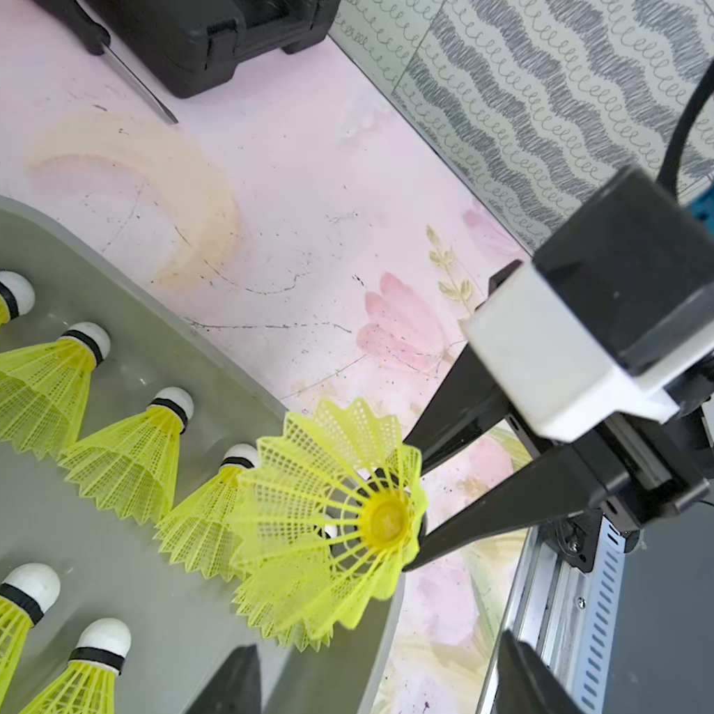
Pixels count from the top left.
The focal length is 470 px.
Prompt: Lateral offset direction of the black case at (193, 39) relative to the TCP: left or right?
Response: To reach the black case, the hand has to go left.

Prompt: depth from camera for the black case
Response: The depth of the black case is 14.6 inches.

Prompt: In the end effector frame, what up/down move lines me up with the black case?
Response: Measured in the wrist cam image, the black case's vertical distance from the end effector's aim line is 6.4 inches up.

